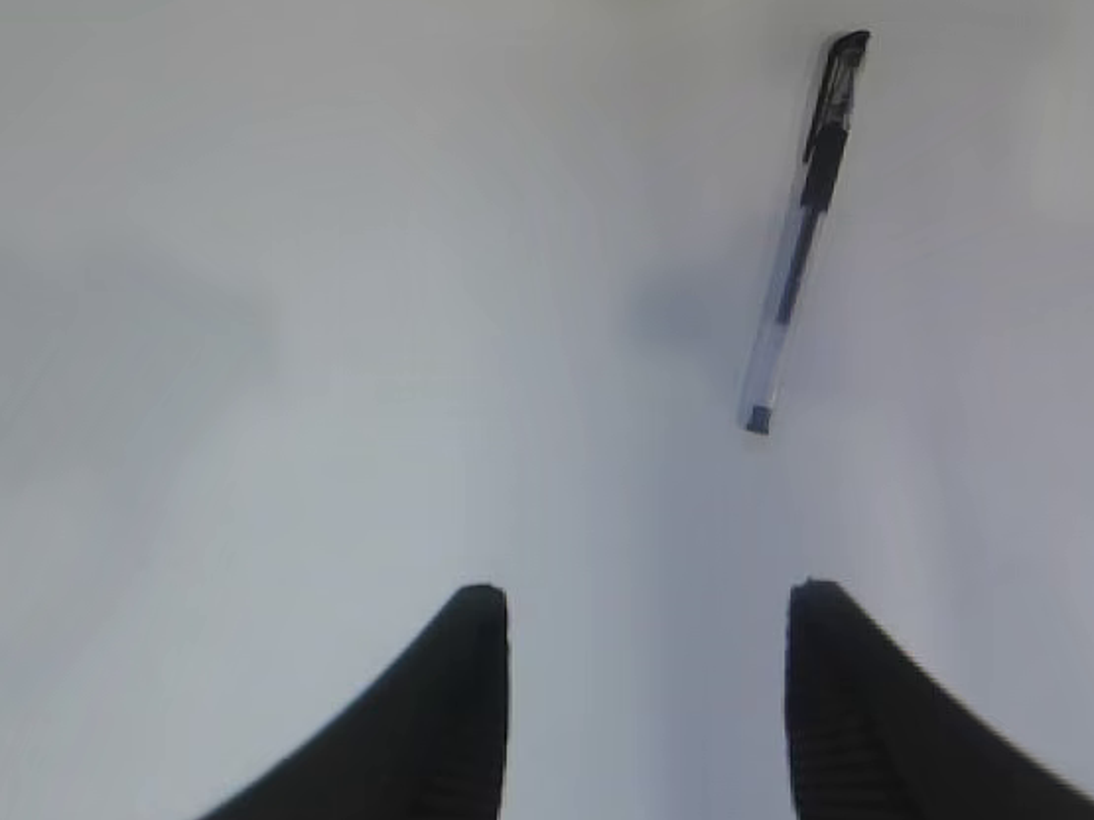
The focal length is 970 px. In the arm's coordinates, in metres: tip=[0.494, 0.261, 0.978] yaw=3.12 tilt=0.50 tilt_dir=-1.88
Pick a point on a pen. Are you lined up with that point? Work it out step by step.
Pen: at (830, 125)
Going straight down, the gripper lands at: (544, 561)
Offset right in the picture ~ 0.098 m
Offset up in the picture ~ 0.153 m
Picture right, in the arm's axes = (cos(yaw), sin(yaw)) = (cos(3.12), sin(3.12)) = (-1.000, 0.022)
Picture up, in the arm's axes = (-sin(yaw), cos(yaw)) = (-0.022, -1.000)
Move = offset right * picture right + offset up * picture up = 0.098 * (-1.000, 0.022) + 0.153 * (-0.022, -1.000) = (-0.101, -0.151) m
Target = tip + move = (0.494, 0.261) + (-0.101, -0.151) = (0.393, 0.110) m
Distance to move = sqrt((-0.101)**2 + (-0.151)**2) = 0.182 m
Lined up (within 0.02 m)? 0.182 >= 0.02, so no
